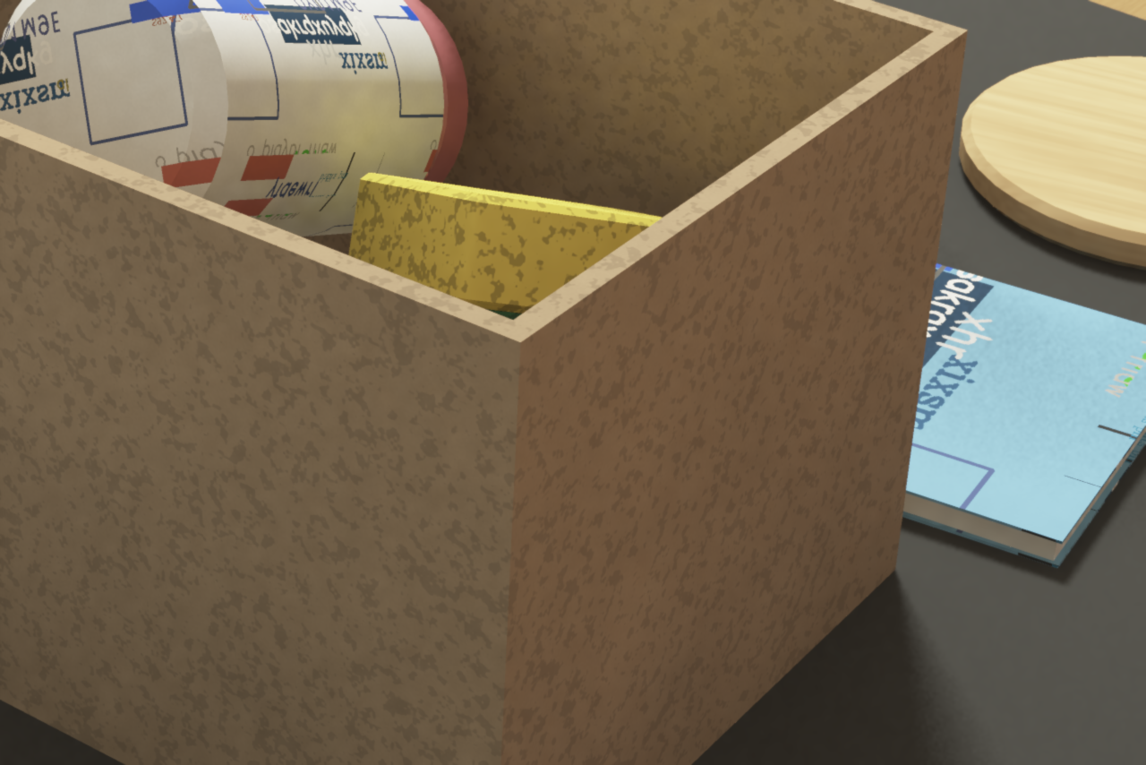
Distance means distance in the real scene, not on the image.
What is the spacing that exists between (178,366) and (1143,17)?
264.8cm

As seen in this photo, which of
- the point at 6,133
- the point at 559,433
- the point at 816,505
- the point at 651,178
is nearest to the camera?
the point at 559,433

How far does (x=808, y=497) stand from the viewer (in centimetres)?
74.5

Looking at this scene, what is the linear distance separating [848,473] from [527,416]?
185 millimetres

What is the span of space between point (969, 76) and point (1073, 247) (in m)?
0.142

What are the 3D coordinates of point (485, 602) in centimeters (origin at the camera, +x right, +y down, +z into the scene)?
(-1.9, 4.8, 62.5)

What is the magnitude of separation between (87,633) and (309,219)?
0.406 feet

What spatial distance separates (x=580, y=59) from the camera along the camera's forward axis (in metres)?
0.799

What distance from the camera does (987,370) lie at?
898mm

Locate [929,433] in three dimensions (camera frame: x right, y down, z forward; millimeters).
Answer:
(109, 15, 865)

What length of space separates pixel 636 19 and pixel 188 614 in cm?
21.3

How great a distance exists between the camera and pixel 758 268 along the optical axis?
2.204ft

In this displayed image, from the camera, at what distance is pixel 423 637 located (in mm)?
642

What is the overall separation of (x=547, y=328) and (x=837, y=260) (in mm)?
137

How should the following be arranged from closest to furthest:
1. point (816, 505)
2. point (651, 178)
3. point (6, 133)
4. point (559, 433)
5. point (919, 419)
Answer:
point (559, 433) → point (6, 133) → point (816, 505) → point (651, 178) → point (919, 419)

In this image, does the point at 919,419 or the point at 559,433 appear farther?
the point at 919,419

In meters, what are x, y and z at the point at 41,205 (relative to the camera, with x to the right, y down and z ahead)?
(-0.123, -0.041, 0.655)

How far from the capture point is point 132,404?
2.186 feet

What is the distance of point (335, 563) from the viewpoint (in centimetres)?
64.9

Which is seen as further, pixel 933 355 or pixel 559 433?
pixel 933 355

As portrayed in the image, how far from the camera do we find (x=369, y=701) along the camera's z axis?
66.2cm

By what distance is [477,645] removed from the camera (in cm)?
63.3

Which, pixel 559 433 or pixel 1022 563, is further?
pixel 1022 563
